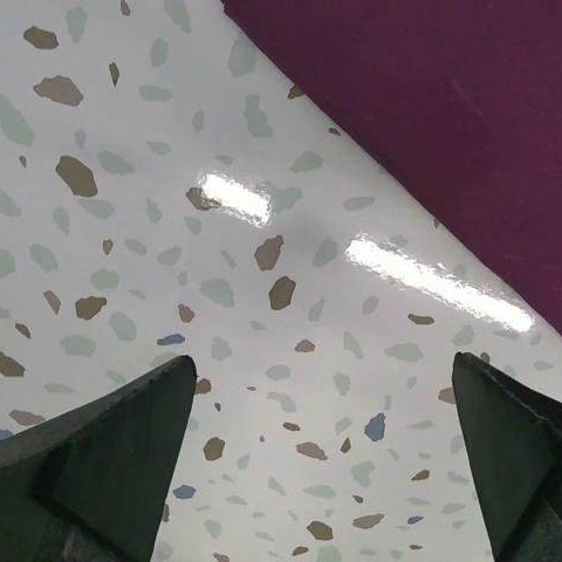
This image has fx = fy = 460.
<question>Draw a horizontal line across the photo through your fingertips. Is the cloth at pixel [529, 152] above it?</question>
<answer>yes</answer>
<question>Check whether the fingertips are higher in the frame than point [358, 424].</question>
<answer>yes</answer>
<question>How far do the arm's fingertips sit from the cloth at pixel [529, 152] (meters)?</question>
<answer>about 0.135 meters</answer>
